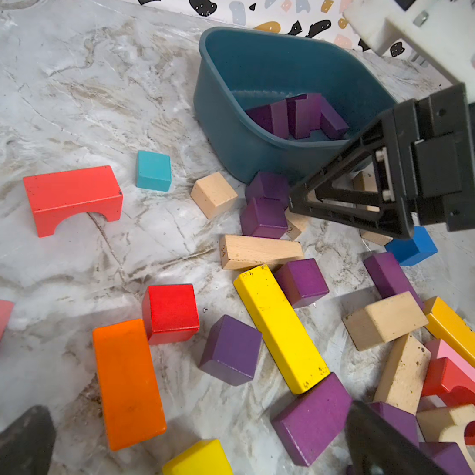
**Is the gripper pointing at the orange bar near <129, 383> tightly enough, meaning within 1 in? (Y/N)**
N

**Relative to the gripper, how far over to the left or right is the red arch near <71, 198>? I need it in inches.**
From here, 3.4 in to the left.

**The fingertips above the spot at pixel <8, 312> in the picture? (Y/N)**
N.

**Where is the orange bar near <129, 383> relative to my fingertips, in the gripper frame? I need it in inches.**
The TCP reaches the orange bar near <129, 383> after a tool-frame translation of 1.5 in to the left, 1.7 in down and 1.8 in forward.

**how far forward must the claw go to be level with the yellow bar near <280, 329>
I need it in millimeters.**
103 mm.

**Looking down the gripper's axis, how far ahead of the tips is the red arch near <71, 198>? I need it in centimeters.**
About 12.4 cm along the axis.

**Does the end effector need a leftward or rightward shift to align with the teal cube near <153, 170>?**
Looks like left.

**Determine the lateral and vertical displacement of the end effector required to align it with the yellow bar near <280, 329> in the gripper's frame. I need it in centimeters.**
Shift 5.7 cm to the right and 5.8 cm down.

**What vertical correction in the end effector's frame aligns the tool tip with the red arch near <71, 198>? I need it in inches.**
In the gripper's own frame, the vertical correction needed to align with the red arch near <71, 198> is 1.1 in up.

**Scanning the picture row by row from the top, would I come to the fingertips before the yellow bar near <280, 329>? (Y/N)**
N.

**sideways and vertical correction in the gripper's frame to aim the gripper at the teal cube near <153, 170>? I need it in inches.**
To center the teal cube near <153, 170> on the tool axis, the gripper moves 1.5 in to the left and 1.2 in up.

